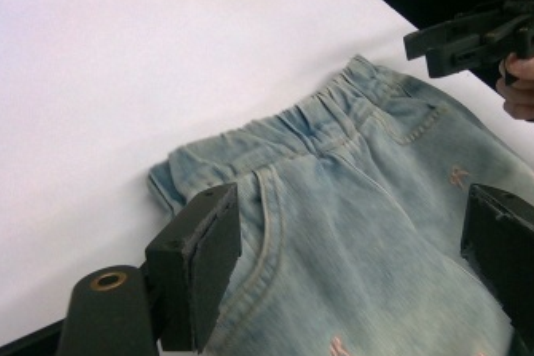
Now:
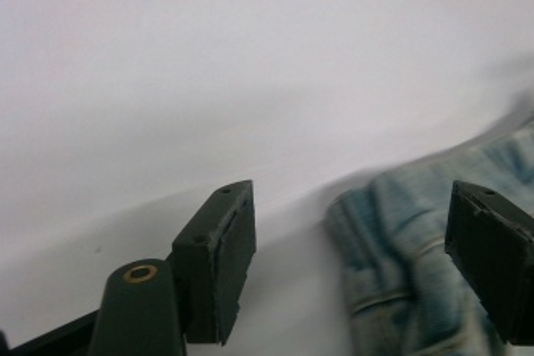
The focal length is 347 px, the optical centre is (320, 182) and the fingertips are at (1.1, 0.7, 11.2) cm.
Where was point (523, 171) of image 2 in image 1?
[310, 128]
